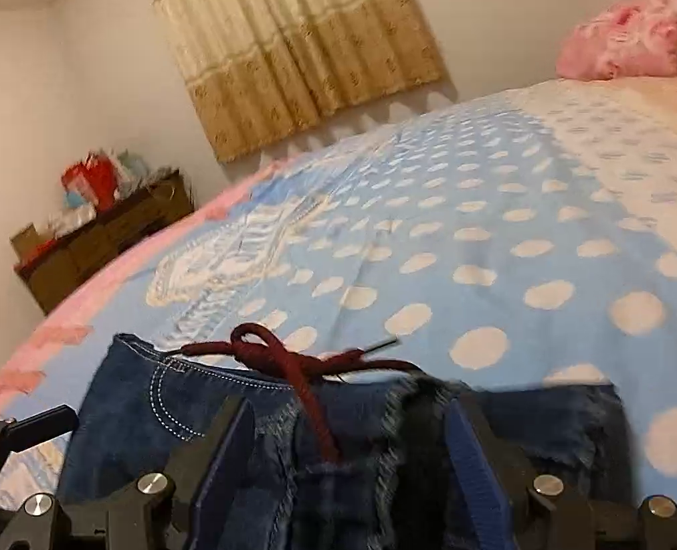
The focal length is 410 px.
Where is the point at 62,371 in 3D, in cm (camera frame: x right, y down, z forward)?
(-39.4, 13.1, 47.7)

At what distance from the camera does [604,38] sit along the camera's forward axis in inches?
32.43

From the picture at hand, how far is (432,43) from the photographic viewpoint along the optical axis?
6.269ft

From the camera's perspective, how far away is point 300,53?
6.815ft

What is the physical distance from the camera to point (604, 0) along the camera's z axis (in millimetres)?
1496

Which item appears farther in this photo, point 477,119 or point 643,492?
point 477,119

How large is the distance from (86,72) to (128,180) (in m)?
1.050

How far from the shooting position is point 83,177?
2231 mm

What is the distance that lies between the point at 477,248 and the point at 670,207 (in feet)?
0.554

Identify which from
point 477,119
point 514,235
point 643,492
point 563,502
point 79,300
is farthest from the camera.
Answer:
point 477,119

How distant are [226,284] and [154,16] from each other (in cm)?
267.2

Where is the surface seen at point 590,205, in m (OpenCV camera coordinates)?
(0.212, -0.062, 0.297)

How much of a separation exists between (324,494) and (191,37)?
107.47 inches

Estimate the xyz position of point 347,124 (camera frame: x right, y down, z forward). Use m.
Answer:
(0.050, -0.874, 2.280)

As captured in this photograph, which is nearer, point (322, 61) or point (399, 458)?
point (399, 458)

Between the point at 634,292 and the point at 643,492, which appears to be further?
the point at 634,292

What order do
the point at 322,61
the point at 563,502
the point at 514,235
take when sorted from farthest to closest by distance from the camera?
1. the point at 322,61
2. the point at 514,235
3. the point at 563,502

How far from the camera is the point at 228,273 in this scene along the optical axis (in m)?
0.531

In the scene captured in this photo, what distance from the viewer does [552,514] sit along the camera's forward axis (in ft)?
0.198

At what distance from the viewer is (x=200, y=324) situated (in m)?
0.410

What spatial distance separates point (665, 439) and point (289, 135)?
243.5cm

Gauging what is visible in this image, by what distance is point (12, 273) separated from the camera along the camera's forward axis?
1.862 meters

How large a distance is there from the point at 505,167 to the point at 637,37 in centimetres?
76.1
